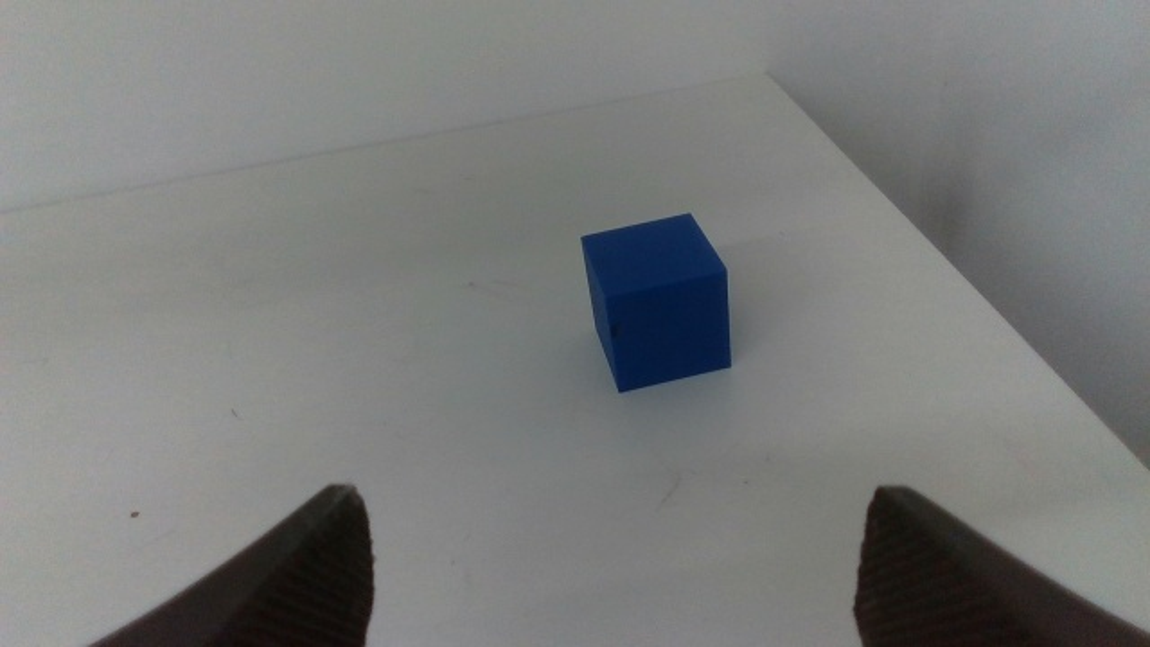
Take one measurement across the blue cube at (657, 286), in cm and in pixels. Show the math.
Real size ≈ 6.9 cm
Edges: (644, 224), (678, 378)
Size in pixels = √((678 − 644)² + (378 − 224)²) = 158 px
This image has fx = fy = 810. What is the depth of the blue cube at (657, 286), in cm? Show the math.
Depth = focal length × real size ÷ size in pixels = 810 × 6.9 ÷ 158 = 35.4 cm
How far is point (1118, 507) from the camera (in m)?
0.262
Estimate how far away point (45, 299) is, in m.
0.503
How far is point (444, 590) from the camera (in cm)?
27.8
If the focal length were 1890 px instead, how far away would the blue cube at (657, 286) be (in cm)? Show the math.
Depth = focal length × real size ÷ size in pixels = 1890 × 6.9 ÷ 158 = 82.5 cm
